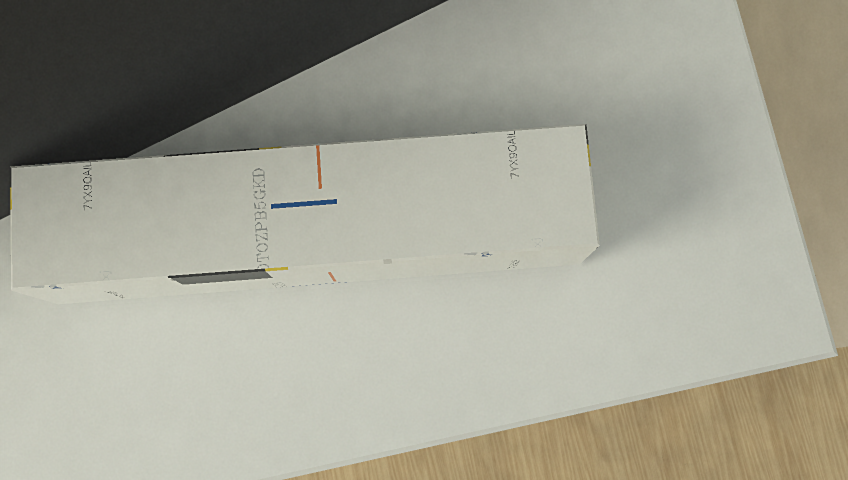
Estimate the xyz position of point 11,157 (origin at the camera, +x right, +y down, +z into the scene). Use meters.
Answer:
(-0.138, -0.028, 0.332)

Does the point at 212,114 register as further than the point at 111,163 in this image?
Yes

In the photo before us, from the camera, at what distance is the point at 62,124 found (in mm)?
328

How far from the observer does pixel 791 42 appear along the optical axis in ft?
2.578

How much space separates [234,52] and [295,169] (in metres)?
0.046

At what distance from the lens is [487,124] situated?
384 mm

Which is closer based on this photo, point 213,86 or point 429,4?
point 213,86

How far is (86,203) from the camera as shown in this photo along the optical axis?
1.092ft

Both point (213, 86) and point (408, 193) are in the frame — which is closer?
point (408, 193)

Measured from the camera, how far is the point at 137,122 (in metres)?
0.356

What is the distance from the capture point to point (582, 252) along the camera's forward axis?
0.344m

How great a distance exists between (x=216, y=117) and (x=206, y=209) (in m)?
0.064

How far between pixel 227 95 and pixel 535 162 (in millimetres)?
121

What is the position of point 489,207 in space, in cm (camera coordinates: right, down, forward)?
(2.2, -1.1, 33.3)

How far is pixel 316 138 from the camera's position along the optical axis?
1.257ft

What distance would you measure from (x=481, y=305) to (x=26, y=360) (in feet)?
0.558

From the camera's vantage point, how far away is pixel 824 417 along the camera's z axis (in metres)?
1.087
